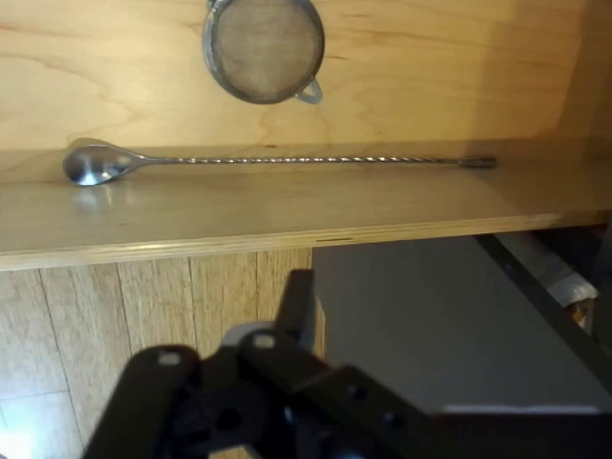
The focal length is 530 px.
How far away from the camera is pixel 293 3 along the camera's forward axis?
328 millimetres

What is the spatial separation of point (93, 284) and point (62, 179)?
3.050ft

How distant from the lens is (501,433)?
86mm

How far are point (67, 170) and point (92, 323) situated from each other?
1018 mm

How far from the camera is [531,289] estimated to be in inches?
13.50

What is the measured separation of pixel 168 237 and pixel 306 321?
0.191 metres

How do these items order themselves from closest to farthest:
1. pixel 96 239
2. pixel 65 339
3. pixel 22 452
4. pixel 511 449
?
pixel 511 449 → pixel 96 239 → pixel 65 339 → pixel 22 452

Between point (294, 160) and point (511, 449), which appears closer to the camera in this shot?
point (511, 449)

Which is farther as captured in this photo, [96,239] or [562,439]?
[96,239]

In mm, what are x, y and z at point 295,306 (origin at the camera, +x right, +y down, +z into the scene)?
(-2, 19, 133)

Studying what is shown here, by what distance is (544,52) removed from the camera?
1.248 ft

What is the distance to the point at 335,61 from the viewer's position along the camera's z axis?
1.161 ft

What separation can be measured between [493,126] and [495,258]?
10.7cm

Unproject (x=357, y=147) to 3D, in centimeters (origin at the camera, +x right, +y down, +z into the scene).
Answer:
(3.9, -6.1, 39.0)

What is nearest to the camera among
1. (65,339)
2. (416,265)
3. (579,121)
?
(579,121)

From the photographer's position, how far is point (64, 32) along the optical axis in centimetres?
31.6

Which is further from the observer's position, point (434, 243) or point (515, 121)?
point (434, 243)

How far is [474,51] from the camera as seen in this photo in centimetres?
37.0

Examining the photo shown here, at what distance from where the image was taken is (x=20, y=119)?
336 mm

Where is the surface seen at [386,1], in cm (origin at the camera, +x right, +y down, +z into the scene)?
(5.3, -15.0, 34.1)

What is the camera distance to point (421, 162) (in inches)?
15.88

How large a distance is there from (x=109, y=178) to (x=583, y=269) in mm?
341

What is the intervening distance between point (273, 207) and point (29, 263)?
0.448 feet
